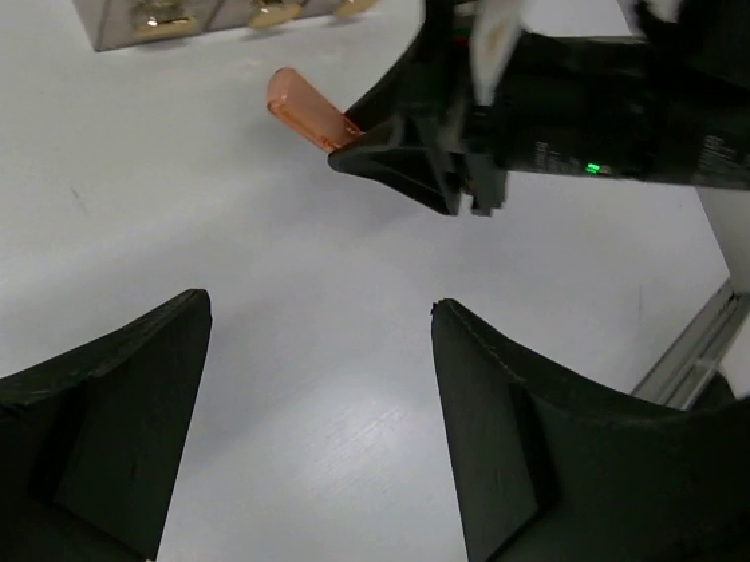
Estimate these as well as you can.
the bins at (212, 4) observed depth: 34.4 centimeters.
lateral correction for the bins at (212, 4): Left.
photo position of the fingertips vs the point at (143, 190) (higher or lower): Lower.
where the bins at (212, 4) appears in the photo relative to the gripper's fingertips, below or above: Above.
